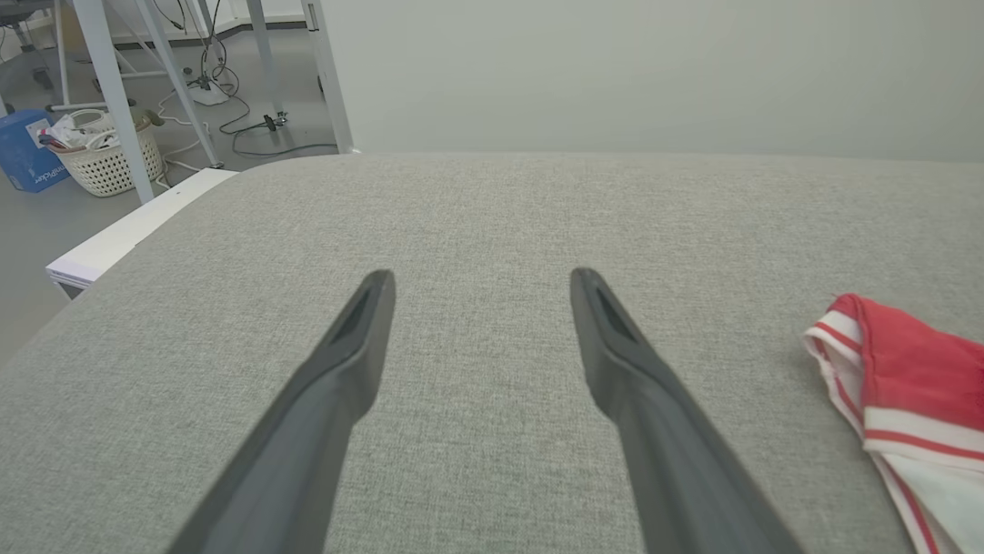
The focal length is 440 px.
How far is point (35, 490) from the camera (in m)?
0.19
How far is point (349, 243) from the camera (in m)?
0.31
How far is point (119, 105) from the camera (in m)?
0.92
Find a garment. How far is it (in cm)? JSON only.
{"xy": [911, 377], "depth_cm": 16.5}
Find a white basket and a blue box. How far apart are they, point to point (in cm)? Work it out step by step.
White basket: at (109, 158), depth ≈ 118.4 cm
Blue box: at (20, 149), depth ≈ 125.8 cm
Difference across the image ≈ 35.3 cm
Depth difference = 125.8 − 118.4 = 7.4 cm
Distance = √(difference across the image² + depth difference²) = √(35.3² + 7.4²) = 36.1 cm
